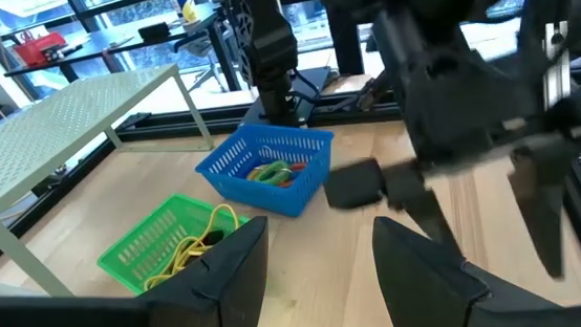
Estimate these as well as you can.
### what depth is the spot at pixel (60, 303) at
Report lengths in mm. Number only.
34

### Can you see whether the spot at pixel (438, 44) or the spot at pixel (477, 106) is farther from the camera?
spot at pixel (438, 44)

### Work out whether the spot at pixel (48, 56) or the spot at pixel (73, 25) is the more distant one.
spot at pixel (73, 25)

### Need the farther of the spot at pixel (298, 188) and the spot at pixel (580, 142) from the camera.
spot at pixel (298, 188)

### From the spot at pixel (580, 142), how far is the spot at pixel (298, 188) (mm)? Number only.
253

